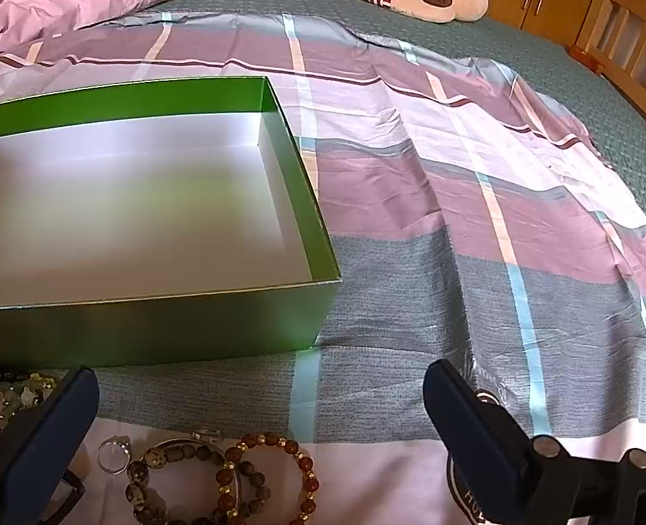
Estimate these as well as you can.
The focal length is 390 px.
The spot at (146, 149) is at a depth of 30.5cm.
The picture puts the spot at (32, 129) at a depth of 24.7cm.
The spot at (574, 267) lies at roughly 33.5cm from the camera.
